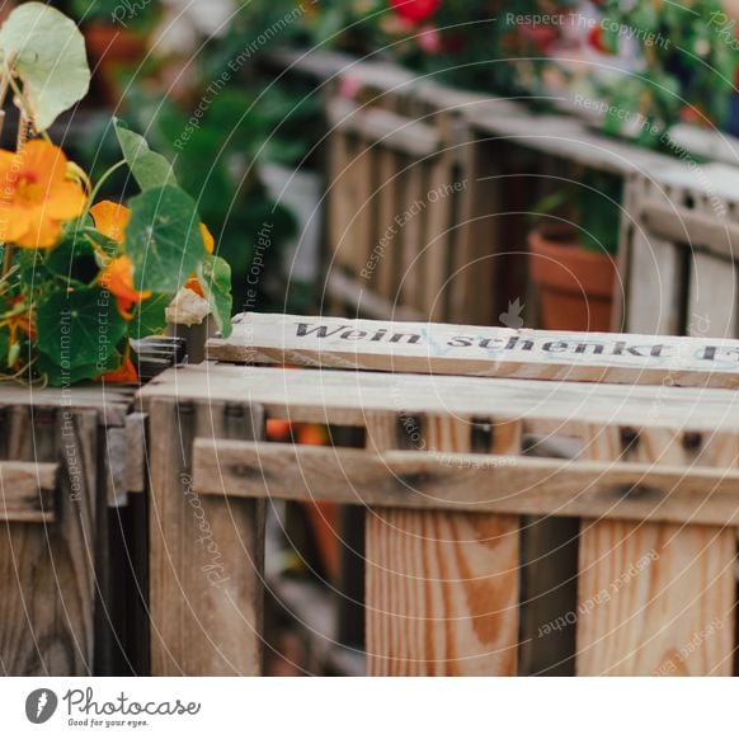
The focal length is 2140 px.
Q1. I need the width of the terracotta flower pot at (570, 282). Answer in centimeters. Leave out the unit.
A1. 12

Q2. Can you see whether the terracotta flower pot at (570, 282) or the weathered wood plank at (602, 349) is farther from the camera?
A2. terracotta flower pot

